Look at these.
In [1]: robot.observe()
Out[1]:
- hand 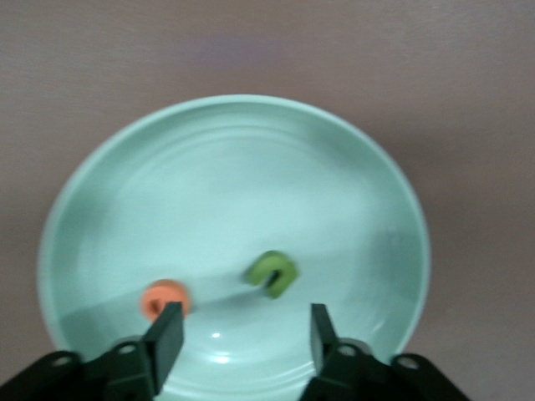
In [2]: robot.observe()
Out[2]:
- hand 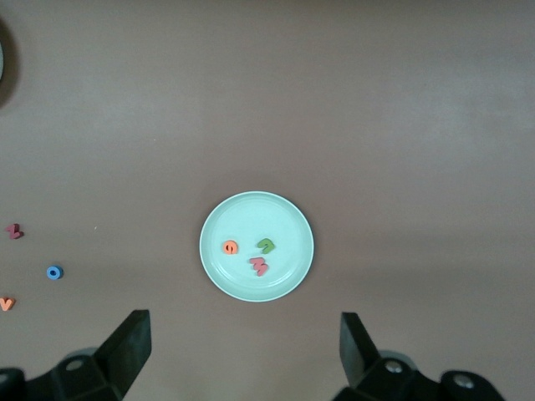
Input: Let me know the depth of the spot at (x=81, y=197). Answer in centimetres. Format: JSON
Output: {"value_cm": 58.2}
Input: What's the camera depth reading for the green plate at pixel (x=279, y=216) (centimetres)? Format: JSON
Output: {"value_cm": 57.2}
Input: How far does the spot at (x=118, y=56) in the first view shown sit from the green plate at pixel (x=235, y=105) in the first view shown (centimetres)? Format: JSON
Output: {"value_cm": 6.5}
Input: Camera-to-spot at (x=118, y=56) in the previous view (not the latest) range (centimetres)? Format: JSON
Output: {"value_cm": 15.8}
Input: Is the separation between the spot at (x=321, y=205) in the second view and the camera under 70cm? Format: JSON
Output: {"value": true}
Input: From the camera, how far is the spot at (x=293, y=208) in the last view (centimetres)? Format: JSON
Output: {"value_cm": 55.5}
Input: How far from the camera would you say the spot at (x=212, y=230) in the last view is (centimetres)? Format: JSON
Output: {"value_cm": 57.4}
